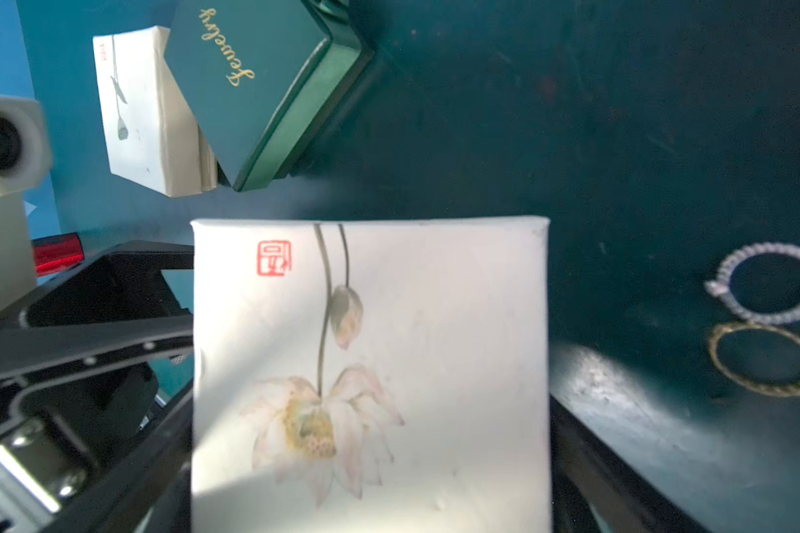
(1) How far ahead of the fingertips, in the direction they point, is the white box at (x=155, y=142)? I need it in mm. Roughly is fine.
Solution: 130 mm or so.
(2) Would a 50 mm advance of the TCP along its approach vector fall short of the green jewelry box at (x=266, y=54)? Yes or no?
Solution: yes
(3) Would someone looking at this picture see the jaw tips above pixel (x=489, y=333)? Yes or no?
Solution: No.
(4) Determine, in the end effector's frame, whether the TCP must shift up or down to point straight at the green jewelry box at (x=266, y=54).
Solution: It's up in the gripper's frame.
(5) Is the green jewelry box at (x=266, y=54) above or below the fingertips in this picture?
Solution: In the picture, the green jewelry box at (x=266, y=54) is above the fingertips.
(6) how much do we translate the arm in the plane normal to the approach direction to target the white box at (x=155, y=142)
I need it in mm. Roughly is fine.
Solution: Translate 125 mm left and 47 mm up.
